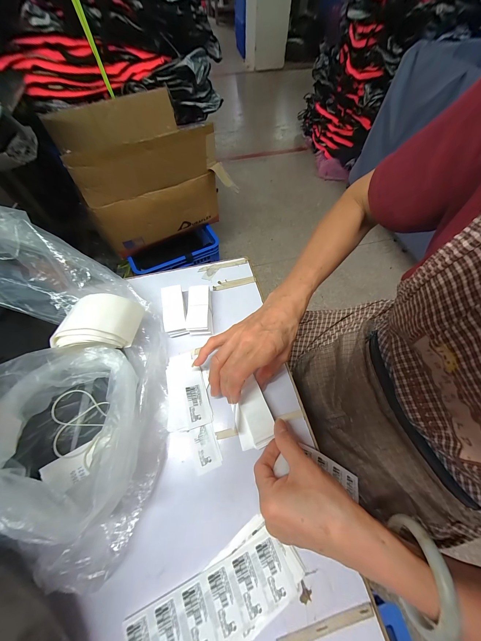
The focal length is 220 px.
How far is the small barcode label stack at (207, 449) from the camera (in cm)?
27.2
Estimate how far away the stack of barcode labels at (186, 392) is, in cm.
29.8
